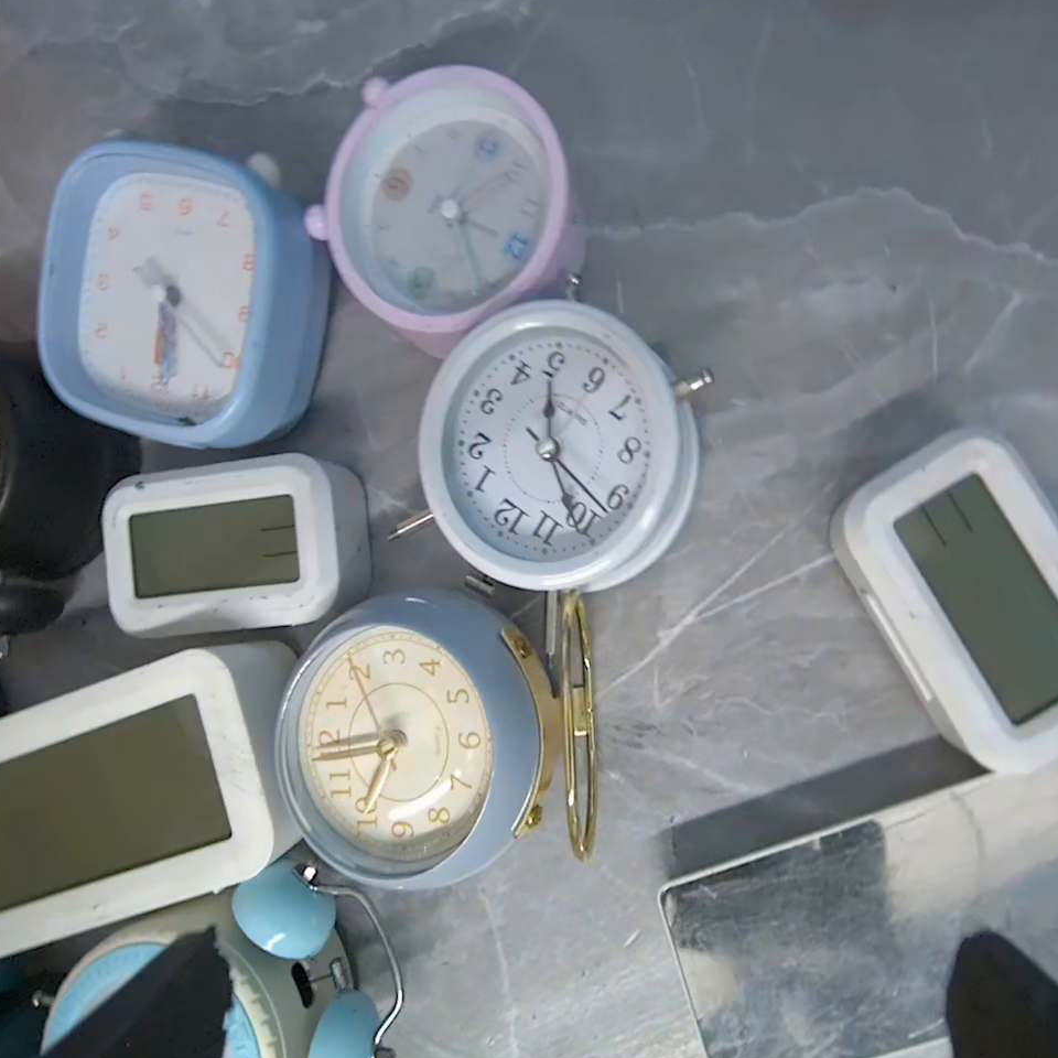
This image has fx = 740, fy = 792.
Q1. Please work out how wide the alarm clock at pixel x=186, y=277 is.
(1) 10.0 centimetres (2) 3.4 centimetres (3) 5.9 centimetres (4) 17.0 centimetres
A1. 1

Q2. Taking depth into account, what's the distance between the alarm clock at pixel x=186, y=277 and the white round clock at pixel x=554, y=423?
(1) 8.4 centimetres (2) 14.4 centimetres (3) 24.9 centimetres (4) 42.9 centimetres
A2. 2

